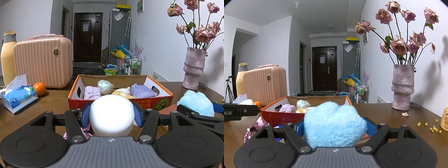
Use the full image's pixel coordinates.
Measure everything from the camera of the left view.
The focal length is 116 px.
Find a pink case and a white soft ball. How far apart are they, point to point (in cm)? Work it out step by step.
Pink case: pixel (43, 63), depth ~ 44.5 cm
White soft ball: pixel (112, 115), depth ~ 11.6 cm
Offset across the image ~ 32.0 cm
Depth offset = 44.5 - 11.6 = 32.9 cm
Total distance = sqrt(offset across the image**2 + depth offset**2) = sqrt(32.0**2 + 32.9**2) = 45.9 cm
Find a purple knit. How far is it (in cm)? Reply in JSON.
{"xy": [142, 91], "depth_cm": 43.4}
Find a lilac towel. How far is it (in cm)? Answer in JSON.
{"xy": [92, 92], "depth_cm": 39.2}
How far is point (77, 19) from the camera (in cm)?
421.2
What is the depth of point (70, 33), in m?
4.055
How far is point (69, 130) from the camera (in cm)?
6.9
